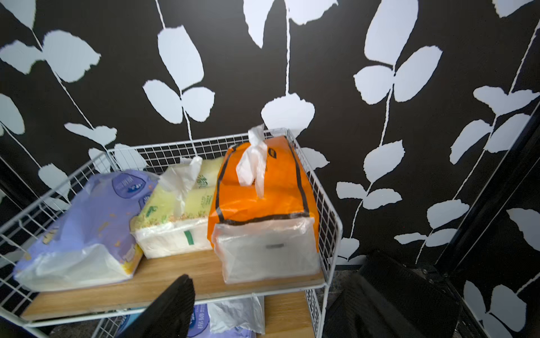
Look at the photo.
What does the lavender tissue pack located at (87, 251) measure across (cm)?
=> 8.3 centimetres
